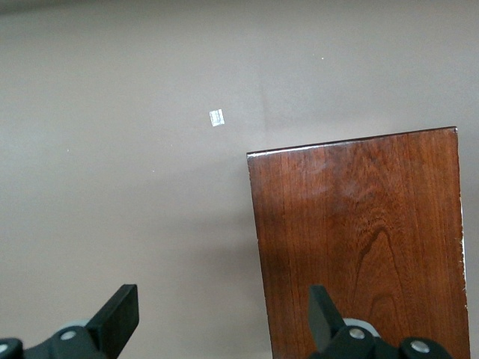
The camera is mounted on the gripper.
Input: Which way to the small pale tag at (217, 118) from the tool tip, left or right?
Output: left
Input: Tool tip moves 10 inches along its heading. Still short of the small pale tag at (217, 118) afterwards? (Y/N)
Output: Y
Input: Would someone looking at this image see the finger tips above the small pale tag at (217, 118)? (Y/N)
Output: N
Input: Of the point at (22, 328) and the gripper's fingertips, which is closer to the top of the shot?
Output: the gripper's fingertips
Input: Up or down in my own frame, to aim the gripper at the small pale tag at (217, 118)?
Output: up
